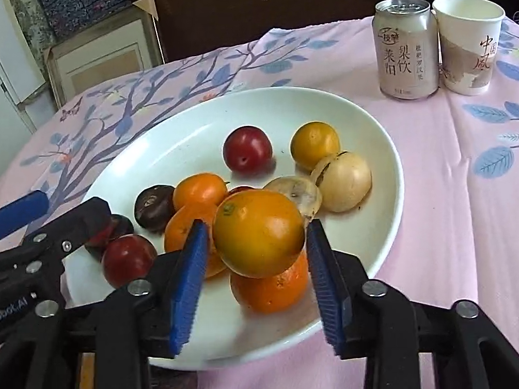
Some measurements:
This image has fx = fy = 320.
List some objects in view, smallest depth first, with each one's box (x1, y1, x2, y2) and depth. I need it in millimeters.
white plate: [65, 87, 404, 370], 160 mm
beige round fruit: [264, 176, 322, 222], 180 mm
beige round fruit: [311, 151, 372, 213], 192 mm
dark purple fruit: [134, 185, 176, 233], 234 mm

